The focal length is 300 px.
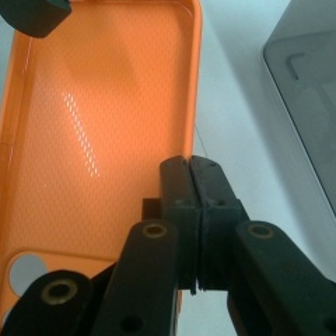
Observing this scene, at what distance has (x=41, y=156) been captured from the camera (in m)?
0.108

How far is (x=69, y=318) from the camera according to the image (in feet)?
0.161

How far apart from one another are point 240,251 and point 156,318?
28 millimetres

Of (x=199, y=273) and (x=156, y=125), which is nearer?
(x=199, y=273)

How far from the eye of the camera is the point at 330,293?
5.2 cm

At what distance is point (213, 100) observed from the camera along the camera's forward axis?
227mm

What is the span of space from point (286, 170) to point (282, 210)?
0.030 m

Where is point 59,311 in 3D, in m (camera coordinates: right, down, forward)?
(-0.018, 0.024, 0.051)

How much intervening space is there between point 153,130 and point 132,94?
0.052ft

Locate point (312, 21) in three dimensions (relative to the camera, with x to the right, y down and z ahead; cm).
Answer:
(8.7, -8.8, 18.4)

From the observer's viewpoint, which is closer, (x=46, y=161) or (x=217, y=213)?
(x=217, y=213)

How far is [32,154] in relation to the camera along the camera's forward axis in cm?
10.8

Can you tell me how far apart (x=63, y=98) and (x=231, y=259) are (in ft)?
0.265

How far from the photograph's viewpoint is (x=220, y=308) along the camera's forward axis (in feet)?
0.600

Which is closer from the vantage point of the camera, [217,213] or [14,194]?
[217,213]

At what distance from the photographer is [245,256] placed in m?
0.065

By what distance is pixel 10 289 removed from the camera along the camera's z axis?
10.2 cm

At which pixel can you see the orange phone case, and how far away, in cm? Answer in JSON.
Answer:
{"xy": [94, 140], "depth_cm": 10.7}
